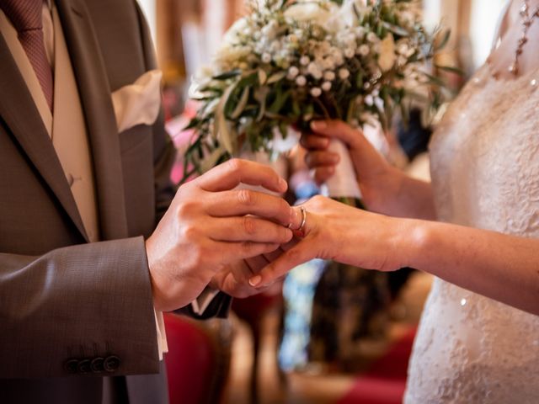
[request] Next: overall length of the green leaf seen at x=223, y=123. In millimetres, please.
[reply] approx. 70mm
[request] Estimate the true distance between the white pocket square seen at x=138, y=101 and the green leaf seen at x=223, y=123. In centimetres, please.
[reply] approx. 12.3cm
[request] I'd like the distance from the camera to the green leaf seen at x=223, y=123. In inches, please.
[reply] approx. 41.9in
